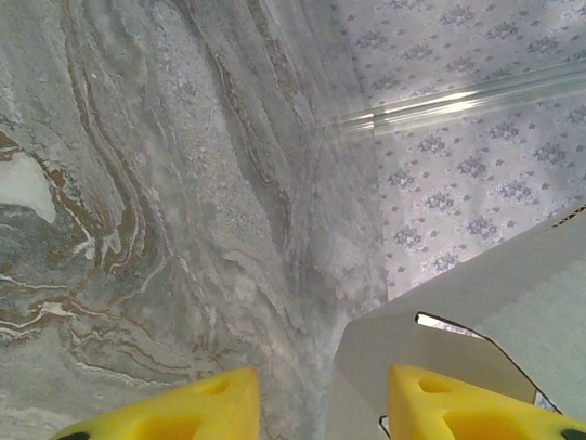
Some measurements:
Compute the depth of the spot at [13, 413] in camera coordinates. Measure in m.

Roughly 0.114 metres.

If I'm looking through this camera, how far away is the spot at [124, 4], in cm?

Roughly 18.0 centimetres.

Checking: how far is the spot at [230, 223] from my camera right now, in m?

Roughly 0.235 metres.

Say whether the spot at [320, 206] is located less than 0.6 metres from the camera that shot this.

Yes.

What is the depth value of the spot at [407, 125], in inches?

Roughly 32.8 inches.

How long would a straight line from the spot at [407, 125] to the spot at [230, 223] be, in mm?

Roughly 679 millimetres.

